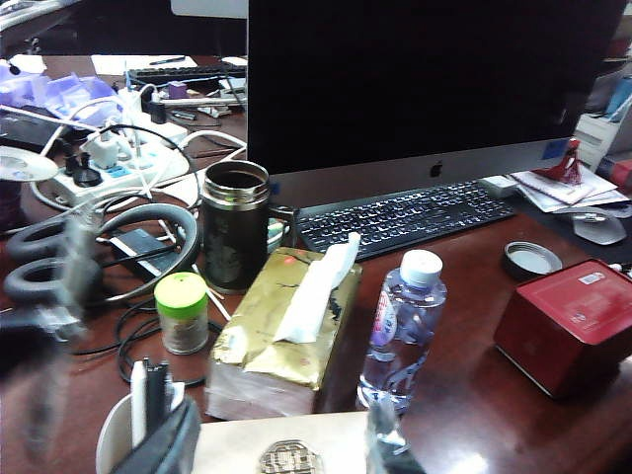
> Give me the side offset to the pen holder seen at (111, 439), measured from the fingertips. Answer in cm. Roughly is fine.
Close to 14 centimeters to the left.
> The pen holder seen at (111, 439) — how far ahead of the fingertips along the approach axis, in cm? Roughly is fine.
The pen holder seen at (111, 439) is 14 centimeters ahead.
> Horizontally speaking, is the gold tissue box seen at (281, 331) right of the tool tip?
No.
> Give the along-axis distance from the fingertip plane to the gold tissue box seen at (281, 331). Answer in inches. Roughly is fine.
Estimated 10 inches.
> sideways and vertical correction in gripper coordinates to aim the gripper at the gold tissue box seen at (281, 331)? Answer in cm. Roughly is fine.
Aligning the claw with the gold tissue box seen at (281, 331) in the end effector's frame takes 3 centimeters to the left and 16 centimeters down.
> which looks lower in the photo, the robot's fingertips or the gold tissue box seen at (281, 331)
In the photo, the robot's fingertips appear lower than the gold tissue box seen at (281, 331).
